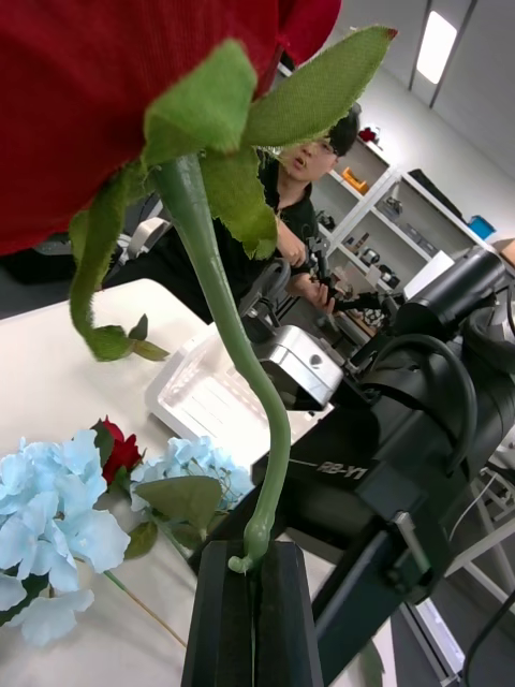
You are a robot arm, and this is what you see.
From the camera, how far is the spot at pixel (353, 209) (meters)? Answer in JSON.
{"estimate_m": 5.179}
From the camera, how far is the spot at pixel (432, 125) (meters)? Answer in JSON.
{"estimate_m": 4.875}
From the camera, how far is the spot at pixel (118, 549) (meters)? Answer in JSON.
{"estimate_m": 0.299}
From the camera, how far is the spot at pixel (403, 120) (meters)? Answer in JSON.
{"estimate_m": 4.950}
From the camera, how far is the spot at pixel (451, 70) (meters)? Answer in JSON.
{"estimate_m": 4.108}
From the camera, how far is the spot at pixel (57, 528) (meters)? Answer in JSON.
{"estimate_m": 0.301}
